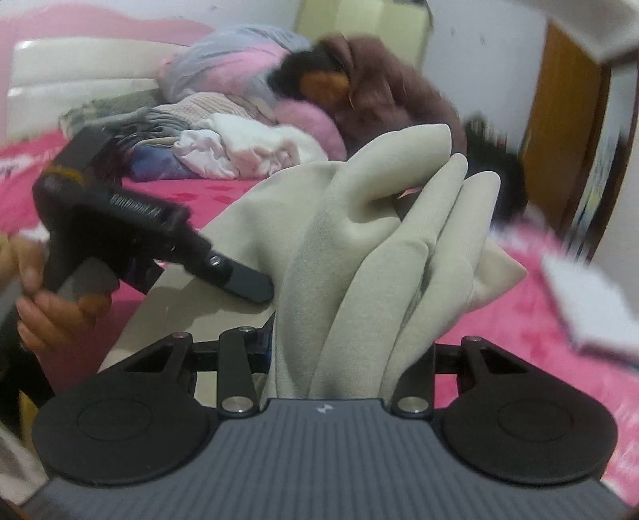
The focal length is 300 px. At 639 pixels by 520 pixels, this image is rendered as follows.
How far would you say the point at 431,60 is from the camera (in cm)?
213.0

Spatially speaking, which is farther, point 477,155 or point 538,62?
point 538,62

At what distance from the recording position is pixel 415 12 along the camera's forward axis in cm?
168.7

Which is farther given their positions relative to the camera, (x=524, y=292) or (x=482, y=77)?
(x=482, y=77)

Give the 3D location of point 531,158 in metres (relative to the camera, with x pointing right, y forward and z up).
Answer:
(1.645, 1.884, 0.708)

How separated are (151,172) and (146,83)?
93.1 centimetres

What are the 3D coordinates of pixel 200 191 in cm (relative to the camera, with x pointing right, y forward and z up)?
(-25.3, 56.0, 11.3)

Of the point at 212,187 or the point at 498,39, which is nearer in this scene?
the point at 212,187

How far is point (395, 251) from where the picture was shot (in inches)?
3.38

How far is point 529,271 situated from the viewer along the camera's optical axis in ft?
1.822

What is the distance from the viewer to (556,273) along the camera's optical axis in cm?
47.2

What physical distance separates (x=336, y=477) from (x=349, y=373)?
0.114 ft

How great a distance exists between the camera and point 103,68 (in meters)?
0.838

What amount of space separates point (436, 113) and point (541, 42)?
223.2 centimetres

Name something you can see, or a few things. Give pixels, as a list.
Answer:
- headboard (80, 68)

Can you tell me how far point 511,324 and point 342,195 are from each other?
1.330 feet

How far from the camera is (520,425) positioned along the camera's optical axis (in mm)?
44

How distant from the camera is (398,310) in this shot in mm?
79
